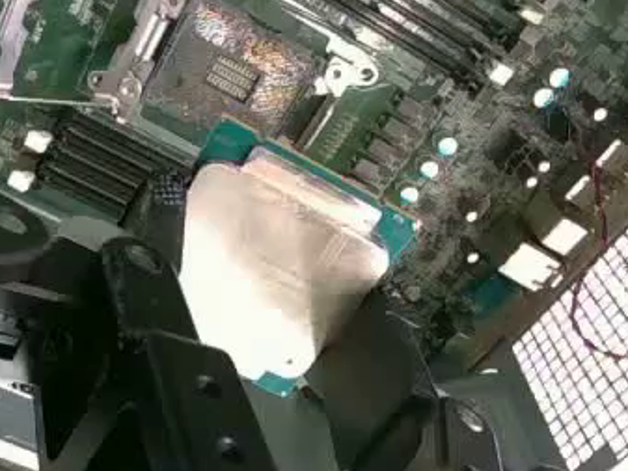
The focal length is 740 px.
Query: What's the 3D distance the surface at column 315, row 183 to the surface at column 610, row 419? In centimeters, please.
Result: 18.8 cm
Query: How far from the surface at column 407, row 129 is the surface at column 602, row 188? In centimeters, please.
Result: 8.7 cm
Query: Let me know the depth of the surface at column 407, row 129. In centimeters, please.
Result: 32.0 cm
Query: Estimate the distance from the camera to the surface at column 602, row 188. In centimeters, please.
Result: 33.0 cm
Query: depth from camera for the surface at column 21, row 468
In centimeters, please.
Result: 20.6 cm
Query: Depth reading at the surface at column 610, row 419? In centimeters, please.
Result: 27.6 cm
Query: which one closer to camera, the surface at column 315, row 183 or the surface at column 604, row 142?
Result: The surface at column 315, row 183
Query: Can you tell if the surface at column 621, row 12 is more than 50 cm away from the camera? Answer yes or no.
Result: No
